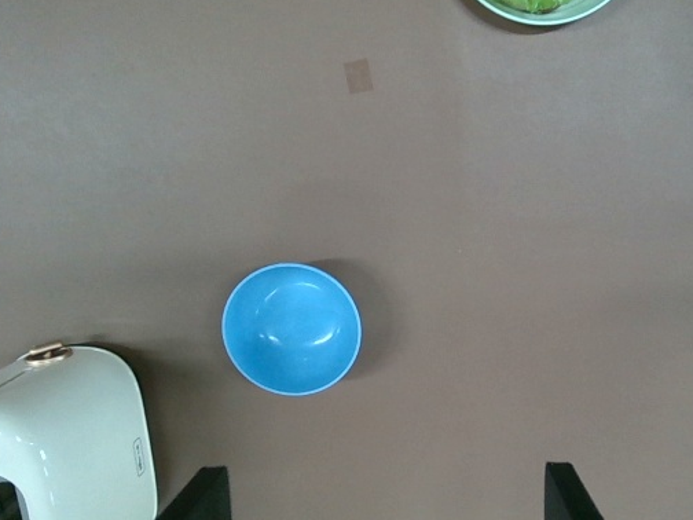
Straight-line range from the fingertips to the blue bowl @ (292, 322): 41.8 cm.
